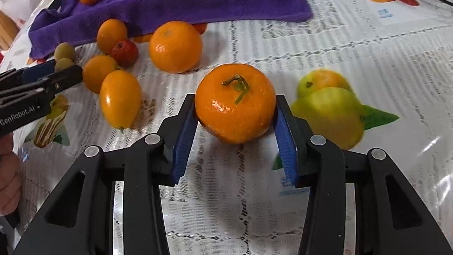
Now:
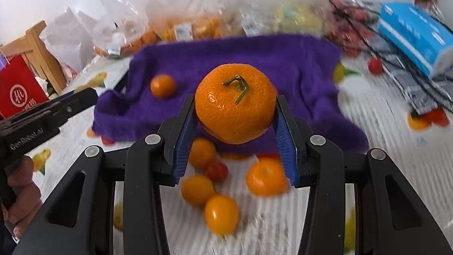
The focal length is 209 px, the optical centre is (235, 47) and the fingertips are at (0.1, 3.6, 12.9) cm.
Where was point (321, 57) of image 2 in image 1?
out of view
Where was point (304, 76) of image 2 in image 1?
out of view
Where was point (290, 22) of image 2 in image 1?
out of view
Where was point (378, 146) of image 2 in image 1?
[327, 14]
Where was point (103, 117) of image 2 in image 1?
[33, 34]
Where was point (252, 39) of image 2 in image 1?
out of view
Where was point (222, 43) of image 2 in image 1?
out of view
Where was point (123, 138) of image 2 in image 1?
[51, 48]
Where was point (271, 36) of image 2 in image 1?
out of view
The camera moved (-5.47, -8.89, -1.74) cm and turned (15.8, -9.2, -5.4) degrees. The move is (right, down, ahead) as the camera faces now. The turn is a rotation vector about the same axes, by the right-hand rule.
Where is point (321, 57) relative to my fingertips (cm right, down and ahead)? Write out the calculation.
Same point in image 1: out of view, so can't triangulate
Depth ≈ 31.6 cm
Right of the camera ≈ 13.8 cm
Down from the camera ≈ 1.7 cm
From the fingertips = (right, down, depth) − fingertips = (13.8, 1.7, 31.6) − (0.1, 3.6, 12.9) = (13.7, -1.9, 18.7) cm
Is that point where the fingertips would close? no
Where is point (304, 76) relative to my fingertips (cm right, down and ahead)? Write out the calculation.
Same point in image 1: out of view, so can't triangulate
Depth ≈ 29.7 cm
Right of the camera ≈ 10.3 cm
Down from the camera ≈ 4.4 cm
From the fingertips = (right, down, depth) − fingertips = (10.3, 4.4, 29.7) − (0.1, 3.6, 12.9) = (10.2, 0.8, 16.8) cm
Is that point where the fingertips would close? no
